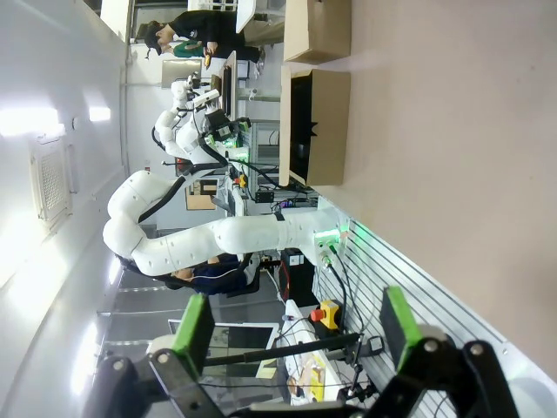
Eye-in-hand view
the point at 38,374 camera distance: 1.86 metres
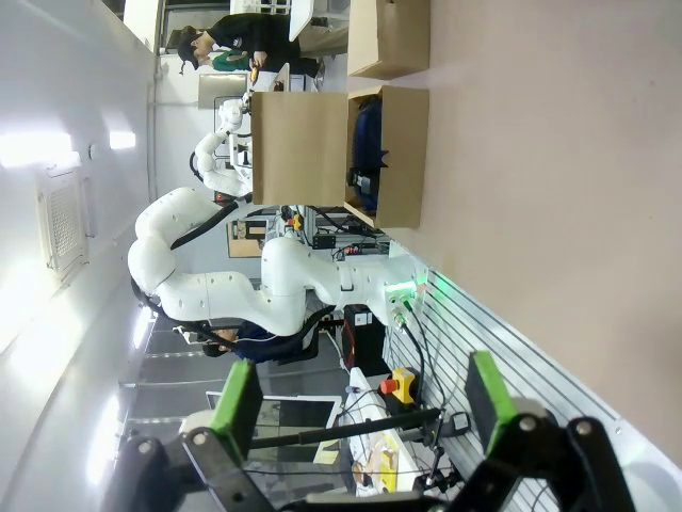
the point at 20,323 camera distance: 1.87 metres
